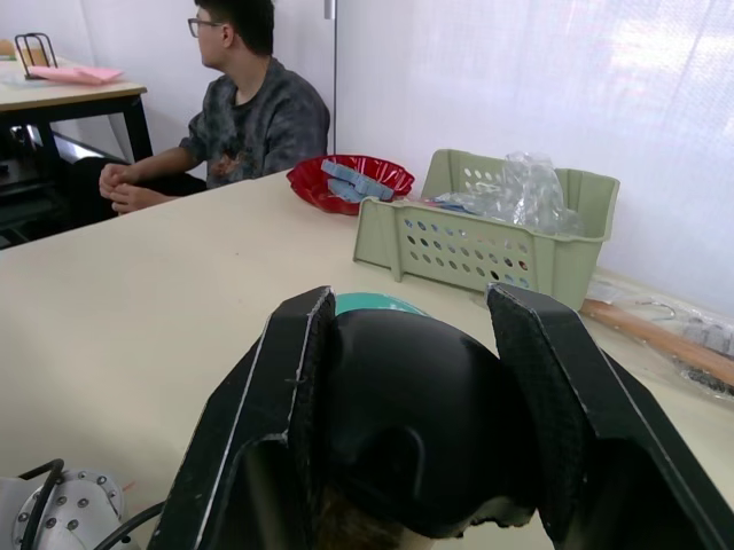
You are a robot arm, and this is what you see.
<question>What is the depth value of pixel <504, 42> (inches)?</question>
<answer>Somewhere near 28.8 in.</answer>
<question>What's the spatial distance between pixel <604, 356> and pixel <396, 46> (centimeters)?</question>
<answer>Approximately 92.0 cm.</answer>
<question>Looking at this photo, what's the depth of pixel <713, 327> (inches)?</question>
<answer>Pixel <713, 327> sits about 19.8 in away.</answer>
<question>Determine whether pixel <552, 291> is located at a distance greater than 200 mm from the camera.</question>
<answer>Yes.</answer>
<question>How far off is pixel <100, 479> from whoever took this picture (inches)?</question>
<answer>11.0 in.</answer>
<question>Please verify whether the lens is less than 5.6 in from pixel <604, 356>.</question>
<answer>Yes.</answer>
